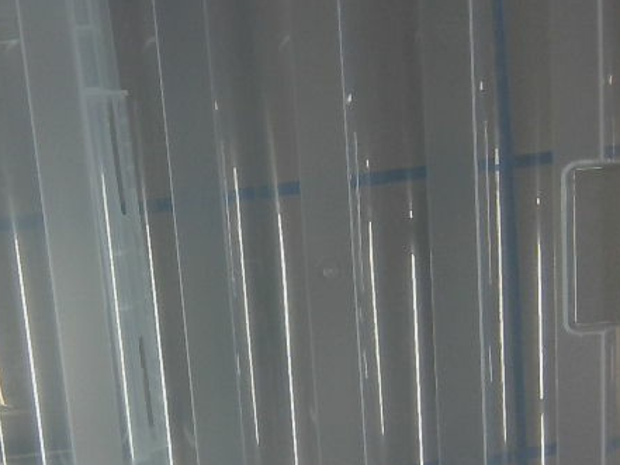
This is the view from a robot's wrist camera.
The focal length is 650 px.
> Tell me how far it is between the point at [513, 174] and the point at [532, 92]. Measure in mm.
64 mm
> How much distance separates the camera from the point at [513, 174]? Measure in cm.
52.2 cm
